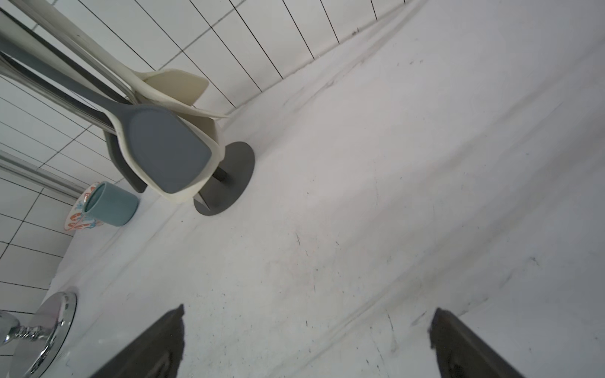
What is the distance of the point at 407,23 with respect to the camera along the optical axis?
380 millimetres

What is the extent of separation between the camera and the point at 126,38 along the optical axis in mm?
458

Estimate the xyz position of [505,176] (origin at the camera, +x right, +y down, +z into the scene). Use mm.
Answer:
(179, -10, 215)

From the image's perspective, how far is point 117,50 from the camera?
475 mm

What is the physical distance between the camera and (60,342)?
484 mm

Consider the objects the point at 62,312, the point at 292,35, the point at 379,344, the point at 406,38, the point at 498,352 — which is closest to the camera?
the point at 498,352

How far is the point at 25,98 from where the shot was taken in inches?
21.22

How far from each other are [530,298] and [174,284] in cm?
42.8

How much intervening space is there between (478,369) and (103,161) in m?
0.863

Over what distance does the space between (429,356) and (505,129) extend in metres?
0.202

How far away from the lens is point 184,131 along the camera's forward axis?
0.942 feet

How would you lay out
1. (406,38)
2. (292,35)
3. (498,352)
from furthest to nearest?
1. (292,35)
2. (406,38)
3. (498,352)

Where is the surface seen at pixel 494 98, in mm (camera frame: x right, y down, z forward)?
(200, -88, 252)

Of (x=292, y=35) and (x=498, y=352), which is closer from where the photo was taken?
(x=498, y=352)

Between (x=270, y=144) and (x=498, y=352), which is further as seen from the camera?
(x=270, y=144)

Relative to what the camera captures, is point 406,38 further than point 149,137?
Yes

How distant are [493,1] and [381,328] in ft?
1.298

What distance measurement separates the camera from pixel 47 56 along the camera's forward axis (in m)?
0.241

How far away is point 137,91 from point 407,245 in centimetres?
35.1

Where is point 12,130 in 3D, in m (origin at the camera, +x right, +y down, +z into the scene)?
(-0.680, -0.129, 0.600)

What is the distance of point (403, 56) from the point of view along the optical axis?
13.87 inches

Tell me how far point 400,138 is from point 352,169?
6.7 cm

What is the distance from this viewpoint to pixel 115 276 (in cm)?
50.3
